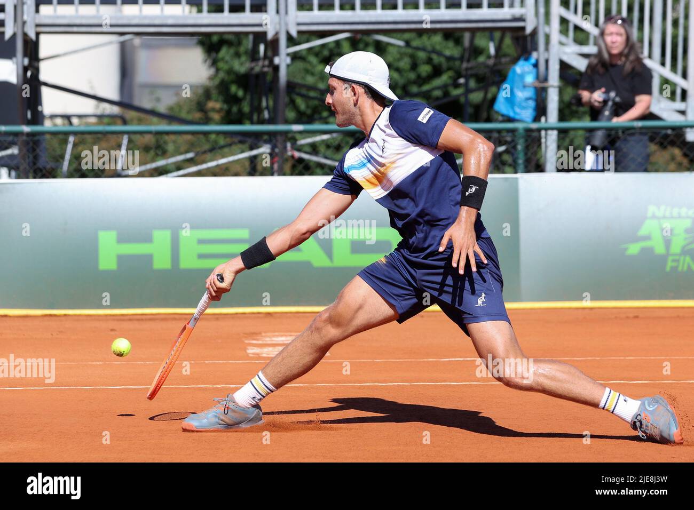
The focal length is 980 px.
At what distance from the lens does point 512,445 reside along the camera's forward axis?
5.35m

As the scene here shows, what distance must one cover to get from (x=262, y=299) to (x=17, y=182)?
3.01 metres

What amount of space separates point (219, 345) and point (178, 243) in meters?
2.07

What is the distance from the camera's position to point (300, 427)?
5.81m

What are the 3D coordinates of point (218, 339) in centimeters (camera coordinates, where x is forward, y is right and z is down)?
(972, -127, 84)

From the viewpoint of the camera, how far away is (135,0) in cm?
1608

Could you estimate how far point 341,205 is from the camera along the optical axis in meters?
5.65

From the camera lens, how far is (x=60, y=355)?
882cm

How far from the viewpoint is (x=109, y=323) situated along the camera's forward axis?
35.3 feet

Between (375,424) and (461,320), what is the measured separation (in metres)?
1.02

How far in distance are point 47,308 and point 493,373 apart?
286 inches

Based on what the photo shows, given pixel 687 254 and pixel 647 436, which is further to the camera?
pixel 687 254

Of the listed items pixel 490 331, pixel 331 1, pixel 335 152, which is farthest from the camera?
pixel 335 152

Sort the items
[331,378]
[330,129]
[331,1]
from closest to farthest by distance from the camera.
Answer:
[331,378], [330,129], [331,1]

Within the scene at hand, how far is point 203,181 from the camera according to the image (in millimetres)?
11078

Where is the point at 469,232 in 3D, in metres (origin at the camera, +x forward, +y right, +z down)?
(4.99, 0.62, -0.12)

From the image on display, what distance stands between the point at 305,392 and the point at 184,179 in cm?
474

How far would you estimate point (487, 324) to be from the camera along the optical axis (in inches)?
202

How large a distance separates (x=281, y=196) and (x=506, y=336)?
6338 millimetres

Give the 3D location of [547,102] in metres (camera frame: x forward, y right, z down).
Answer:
(12.80, 2.62, -1.99)

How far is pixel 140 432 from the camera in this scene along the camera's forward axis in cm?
568

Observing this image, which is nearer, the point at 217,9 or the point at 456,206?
the point at 456,206
